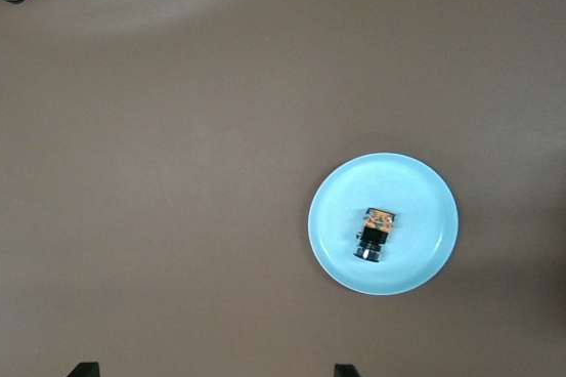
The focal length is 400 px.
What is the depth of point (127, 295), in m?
0.630
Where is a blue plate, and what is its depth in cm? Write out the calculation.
Position in the image: (392, 182)
Opposite edges: (308, 223), (458, 223)
Apparent size = 458 - 308 = 150 px
Real size ≈ 18.6 cm
Depth = focal length × real size / apparent size = 400 × 18.6 / 150 = 49.6 cm
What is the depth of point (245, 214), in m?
0.572
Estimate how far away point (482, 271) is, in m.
0.510
